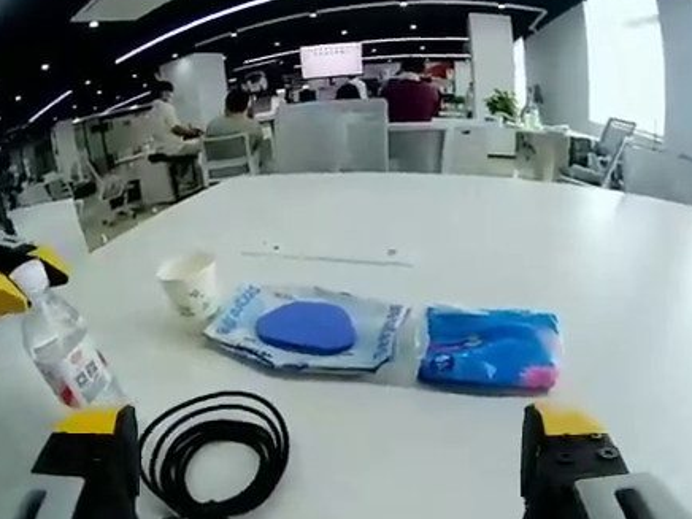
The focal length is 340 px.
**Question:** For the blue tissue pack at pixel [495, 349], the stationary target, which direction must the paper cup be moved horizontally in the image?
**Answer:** right

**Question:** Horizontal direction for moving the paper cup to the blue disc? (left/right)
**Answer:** right

